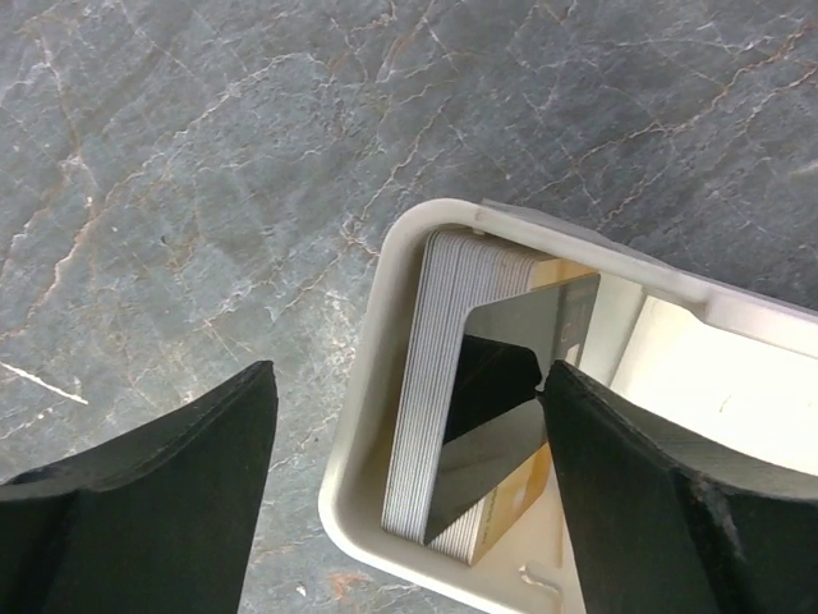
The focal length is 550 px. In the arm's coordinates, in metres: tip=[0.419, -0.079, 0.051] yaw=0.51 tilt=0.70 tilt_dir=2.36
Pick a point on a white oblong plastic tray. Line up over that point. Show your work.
White oblong plastic tray: pixel (727, 320)
Going straight down, the gripper lands at: (409, 370)
Offset right in the image ≈ 0.071 m
Offset up in the image ≈ 0.022 m
Image right, in the arm's axes = (cos(yaw), sin(yaw)) = (cos(0.51), sin(0.51)) = (0.873, 0.488)
Image up, in the arm's axes = (-sin(yaw), cos(yaw)) = (-0.488, 0.873)
Move = offset right × image right + offset up × image up = 0.071 × (0.873, 0.488) + 0.022 × (-0.488, 0.873) = (0.051, 0.054) m
Target = tip + move = (0.419, -0.079) + (0.051, 0.054) = (0.470, -0.025) m
Length of the move = √(0.051² + 0.054²) = 0.074 m
Lined up already (within 0.02 m)? 0.074 ≥ 0.02, so no
